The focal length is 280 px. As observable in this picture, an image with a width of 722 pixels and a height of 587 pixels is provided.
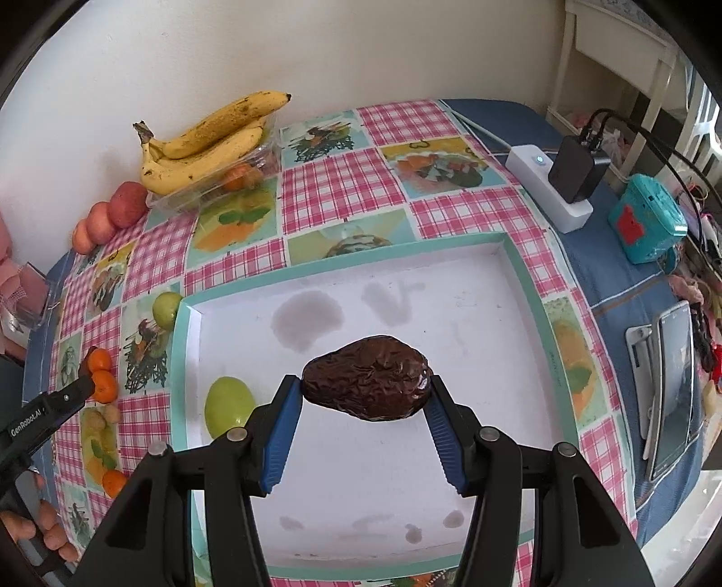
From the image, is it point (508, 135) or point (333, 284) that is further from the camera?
point (508, 135)

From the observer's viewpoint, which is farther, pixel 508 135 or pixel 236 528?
pixel 508 135

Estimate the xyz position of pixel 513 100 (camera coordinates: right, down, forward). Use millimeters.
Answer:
(282, -385, 339)

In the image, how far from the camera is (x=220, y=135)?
25.4 centimetres

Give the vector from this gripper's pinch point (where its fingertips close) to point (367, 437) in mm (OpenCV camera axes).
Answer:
(4, 51, 48)

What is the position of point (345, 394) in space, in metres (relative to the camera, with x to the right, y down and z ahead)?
(-0.005, 0.031, 0.099)

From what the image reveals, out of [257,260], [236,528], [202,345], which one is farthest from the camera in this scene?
[257,260]

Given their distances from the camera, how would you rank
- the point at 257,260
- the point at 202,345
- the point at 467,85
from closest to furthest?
the point at 202,345 → the point at 257,260 → the point at 467,85

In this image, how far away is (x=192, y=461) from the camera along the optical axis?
6.2cm

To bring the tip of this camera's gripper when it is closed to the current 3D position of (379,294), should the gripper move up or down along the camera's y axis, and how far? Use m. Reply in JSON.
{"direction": "up", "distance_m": 0.049}

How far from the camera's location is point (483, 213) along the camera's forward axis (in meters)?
0.23

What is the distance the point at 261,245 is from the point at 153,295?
0.15 m

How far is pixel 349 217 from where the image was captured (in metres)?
0.25

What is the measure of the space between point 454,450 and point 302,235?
8.80 inches

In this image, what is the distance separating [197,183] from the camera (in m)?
0.25

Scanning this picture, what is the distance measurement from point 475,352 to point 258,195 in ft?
0.92

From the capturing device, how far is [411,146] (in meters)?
0.29

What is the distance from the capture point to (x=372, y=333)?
0.21m

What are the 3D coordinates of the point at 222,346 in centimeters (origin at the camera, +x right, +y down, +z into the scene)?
(-11.9, 3.1, 21.8)

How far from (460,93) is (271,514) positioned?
594mm

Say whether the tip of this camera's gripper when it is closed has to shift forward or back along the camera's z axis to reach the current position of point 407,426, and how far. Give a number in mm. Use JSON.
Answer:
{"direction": "forward", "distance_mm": 47}

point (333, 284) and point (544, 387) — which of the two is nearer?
point (544, 387)

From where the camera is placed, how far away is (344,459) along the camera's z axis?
0.17 m

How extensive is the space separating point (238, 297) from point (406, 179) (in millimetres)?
199

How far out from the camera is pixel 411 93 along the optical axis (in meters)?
0.34

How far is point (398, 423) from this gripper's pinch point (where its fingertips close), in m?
0.07

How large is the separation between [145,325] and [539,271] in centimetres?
40.8
